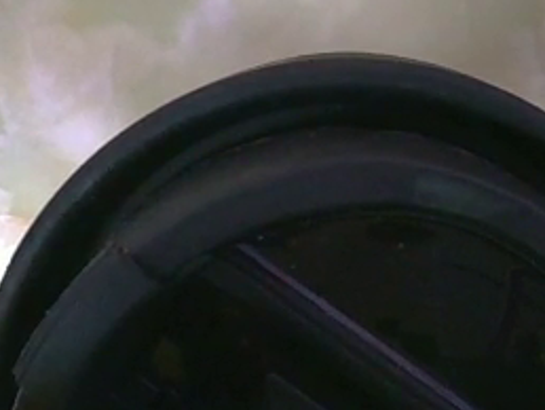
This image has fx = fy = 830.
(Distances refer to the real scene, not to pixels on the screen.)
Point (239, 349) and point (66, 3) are 15.1 centimeters apart.
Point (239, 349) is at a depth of 8.2 centimeters.
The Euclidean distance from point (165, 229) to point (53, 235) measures 2.2 centimeters.
